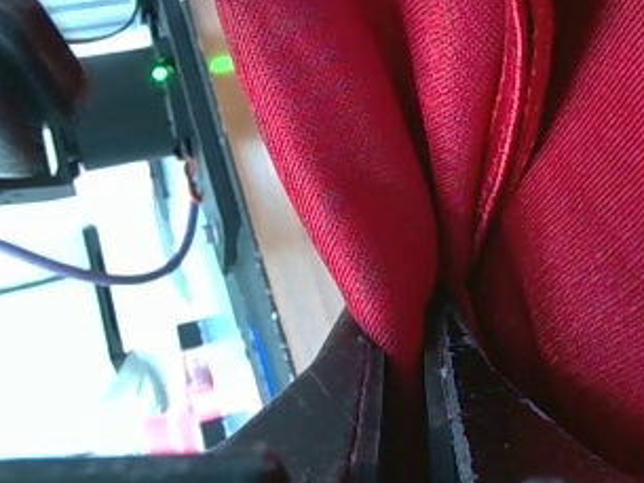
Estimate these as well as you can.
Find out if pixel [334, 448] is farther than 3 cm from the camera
yes
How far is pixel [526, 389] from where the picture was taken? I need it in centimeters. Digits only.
11.7
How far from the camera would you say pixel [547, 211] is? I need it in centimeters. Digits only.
10.2
